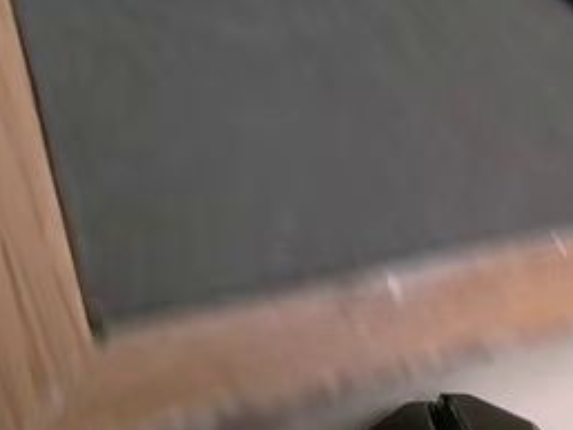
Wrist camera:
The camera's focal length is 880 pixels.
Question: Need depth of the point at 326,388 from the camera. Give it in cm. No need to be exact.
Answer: 8

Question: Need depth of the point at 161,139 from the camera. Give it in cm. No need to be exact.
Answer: 8

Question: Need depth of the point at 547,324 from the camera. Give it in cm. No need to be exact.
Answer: 9

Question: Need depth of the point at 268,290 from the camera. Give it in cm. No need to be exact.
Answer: 8

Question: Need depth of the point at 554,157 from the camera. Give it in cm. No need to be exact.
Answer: 9

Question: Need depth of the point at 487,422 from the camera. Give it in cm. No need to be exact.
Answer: 8

